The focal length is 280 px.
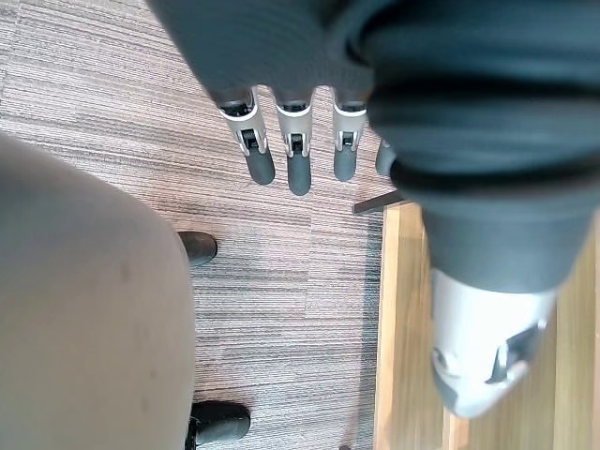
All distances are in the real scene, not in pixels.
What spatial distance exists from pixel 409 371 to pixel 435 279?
540mm

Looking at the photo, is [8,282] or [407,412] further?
[407,412]

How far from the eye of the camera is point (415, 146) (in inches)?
2.04

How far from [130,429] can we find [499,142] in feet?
0.51

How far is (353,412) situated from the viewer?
0.62m

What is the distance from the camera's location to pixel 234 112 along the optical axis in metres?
0.11

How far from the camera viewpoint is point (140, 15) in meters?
0.51

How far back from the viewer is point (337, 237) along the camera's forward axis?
0.63 meters

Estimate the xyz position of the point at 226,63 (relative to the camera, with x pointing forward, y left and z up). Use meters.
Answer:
(0.074, 0.022, 0.045)

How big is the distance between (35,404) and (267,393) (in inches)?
21.77

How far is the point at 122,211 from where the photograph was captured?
143mm

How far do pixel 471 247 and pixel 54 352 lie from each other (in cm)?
12.2

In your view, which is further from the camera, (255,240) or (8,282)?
(255,240)

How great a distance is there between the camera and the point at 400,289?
54.5 cm

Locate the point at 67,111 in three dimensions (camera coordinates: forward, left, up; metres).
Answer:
(0.466, 0.402, 0.203)

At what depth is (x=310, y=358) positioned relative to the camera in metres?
0.59

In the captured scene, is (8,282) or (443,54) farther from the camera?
(8,282)

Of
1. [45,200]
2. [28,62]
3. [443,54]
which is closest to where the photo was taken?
[443,54]

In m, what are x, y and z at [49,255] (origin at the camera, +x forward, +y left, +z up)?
(0.095, 0.088, -0.007)

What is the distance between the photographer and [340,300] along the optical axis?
625 millimetres

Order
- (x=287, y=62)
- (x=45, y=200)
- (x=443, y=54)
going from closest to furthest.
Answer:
(x=443, y=54) → (x=287, y=62) → (x=45, y=200)

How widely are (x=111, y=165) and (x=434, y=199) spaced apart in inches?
22.57

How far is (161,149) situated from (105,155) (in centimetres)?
8.8
